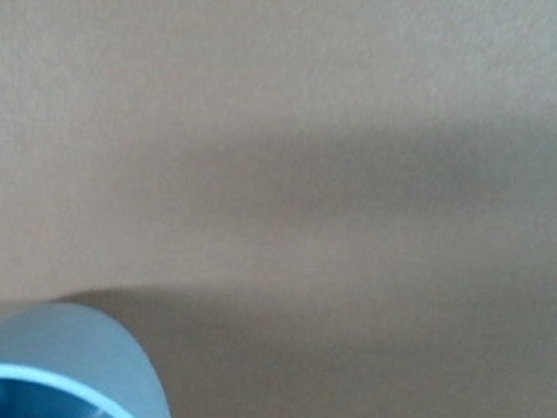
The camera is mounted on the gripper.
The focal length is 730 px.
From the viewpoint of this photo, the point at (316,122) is 0.25 meters away.
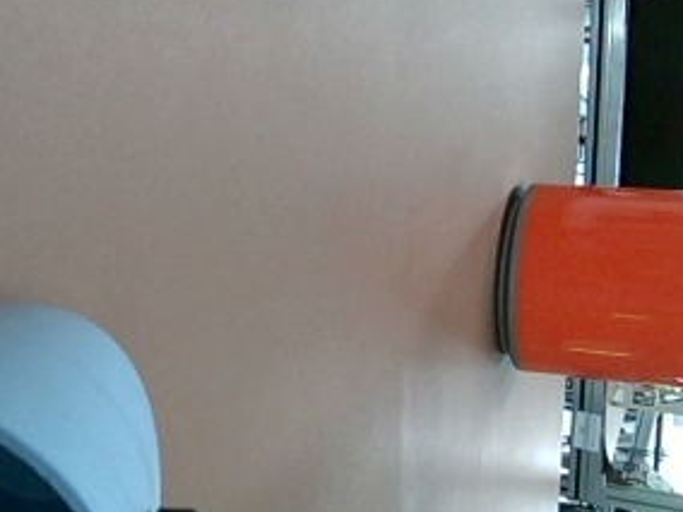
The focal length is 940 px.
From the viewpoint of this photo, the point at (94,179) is 0.28 meters away.
